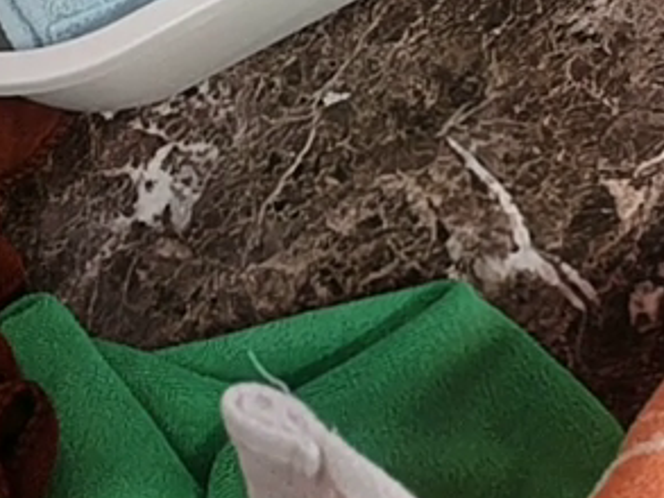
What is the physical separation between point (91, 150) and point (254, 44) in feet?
0.216

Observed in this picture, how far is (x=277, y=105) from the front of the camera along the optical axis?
9.93 inches

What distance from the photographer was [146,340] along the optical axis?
23.5 centimetres

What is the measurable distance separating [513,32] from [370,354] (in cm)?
12.4

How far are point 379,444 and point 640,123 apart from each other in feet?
0.460

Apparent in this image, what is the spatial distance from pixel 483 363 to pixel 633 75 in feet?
0.386

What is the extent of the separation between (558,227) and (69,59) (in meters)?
0.156

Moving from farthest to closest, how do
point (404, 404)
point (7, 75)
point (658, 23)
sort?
1. point (658, 23)
2. point (404, 404)
3. point (7, 75)

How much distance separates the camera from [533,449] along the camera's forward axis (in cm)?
21.6

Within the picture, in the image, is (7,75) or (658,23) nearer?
(7,75)

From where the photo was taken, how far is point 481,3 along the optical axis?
0.855ft

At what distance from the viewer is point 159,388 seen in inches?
8.42

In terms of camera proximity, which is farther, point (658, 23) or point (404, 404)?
point (658, 23)

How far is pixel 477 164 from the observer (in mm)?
246

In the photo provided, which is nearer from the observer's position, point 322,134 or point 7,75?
point 7,75

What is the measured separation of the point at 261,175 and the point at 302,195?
0.58 inches

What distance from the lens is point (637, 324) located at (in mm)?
232

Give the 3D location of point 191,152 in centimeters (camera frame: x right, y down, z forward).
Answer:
(-4.6, -3.1, 24.9)

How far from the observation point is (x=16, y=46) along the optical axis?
0.638 ft

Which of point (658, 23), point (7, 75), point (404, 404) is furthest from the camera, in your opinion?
point (658, 23)

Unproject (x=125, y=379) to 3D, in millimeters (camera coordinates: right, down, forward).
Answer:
(-59, 37, 215)

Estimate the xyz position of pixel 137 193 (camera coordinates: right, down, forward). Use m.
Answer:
(-0.063, -0.017, 0.246)

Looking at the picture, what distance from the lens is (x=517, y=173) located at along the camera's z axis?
245 mm
